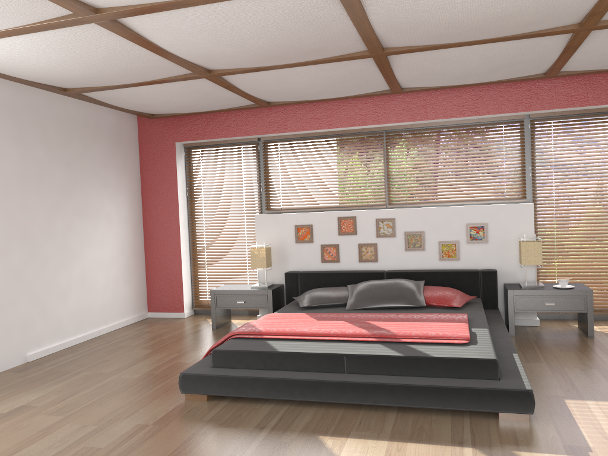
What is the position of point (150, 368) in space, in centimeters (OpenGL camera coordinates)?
(-125, -114, -428)

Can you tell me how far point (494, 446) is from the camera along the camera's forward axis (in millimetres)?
2650

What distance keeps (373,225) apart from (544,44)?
2.38 meters

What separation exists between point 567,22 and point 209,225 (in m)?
4.32

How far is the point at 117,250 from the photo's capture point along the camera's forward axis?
5923 mm

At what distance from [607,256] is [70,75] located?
5.13m

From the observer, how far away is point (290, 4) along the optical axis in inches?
114

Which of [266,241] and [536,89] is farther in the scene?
[266,241]

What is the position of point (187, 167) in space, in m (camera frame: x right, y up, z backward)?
(-1.42, 0.74, -6.46)

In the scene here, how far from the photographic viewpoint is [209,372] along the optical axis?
348cm

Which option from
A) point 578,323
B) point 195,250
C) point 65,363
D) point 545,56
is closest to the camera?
point 545,56

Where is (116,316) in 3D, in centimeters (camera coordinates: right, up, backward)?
(-209, -98, -587)

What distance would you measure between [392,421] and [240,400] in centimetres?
103

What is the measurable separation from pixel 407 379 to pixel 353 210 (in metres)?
2.97

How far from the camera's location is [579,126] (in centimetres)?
528

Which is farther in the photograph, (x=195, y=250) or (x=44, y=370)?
(x=195, y=250)

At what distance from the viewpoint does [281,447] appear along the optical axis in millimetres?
2743

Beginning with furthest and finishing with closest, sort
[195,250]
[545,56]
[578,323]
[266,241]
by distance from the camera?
1. [195,250]
2. [266,241]
3. [578,323]
4. [545,56]

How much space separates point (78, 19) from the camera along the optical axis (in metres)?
2.97

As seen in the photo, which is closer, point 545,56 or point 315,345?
point 315,345

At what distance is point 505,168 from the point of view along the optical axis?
5.49 metres

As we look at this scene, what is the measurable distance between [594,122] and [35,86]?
518 cm

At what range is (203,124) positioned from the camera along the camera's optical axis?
614 cm
